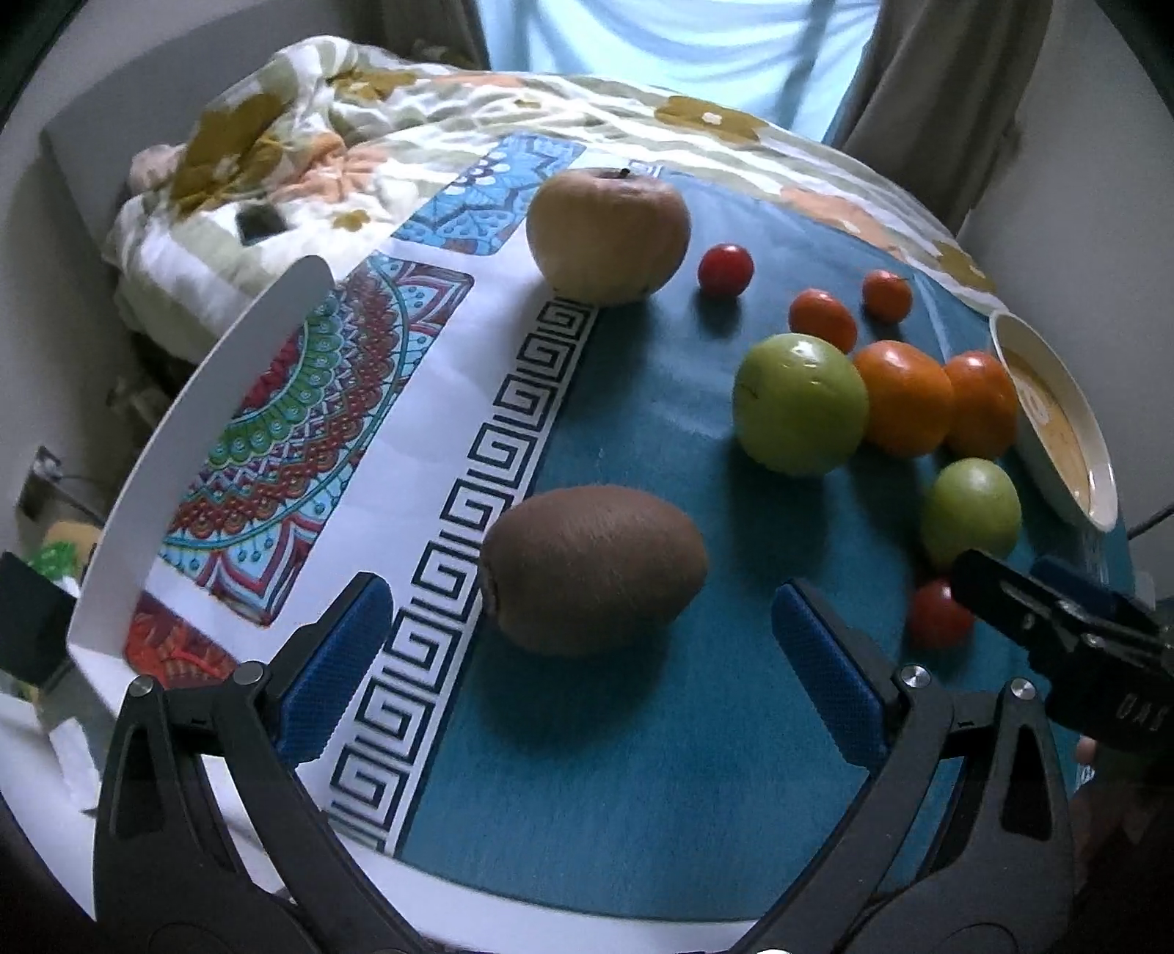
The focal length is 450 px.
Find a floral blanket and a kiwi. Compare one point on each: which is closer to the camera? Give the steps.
Floral blanket: at (344, 133), depth ≈ 66.4 cm
Kiwi: at (585, 571), depth ≈ 10.9 cm
Compare the depths: 10.9 < 66.4
Closer to the camera: kiwi
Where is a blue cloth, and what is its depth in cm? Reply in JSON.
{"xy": [674, 776], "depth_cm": 11.0}
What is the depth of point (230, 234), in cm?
48.8
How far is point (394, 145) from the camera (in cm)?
67.8
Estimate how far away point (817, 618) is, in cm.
8.6
